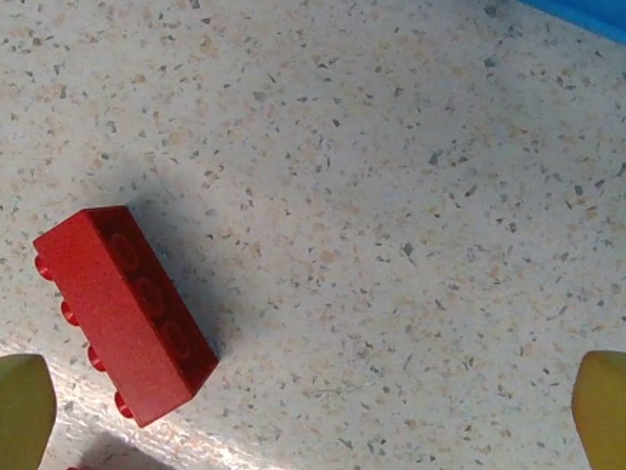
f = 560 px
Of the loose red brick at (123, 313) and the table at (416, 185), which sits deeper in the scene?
That would be the table.
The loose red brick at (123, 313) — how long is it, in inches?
I'd guess 2.5 inches.
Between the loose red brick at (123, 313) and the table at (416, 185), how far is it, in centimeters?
About 10.0 centimeters.
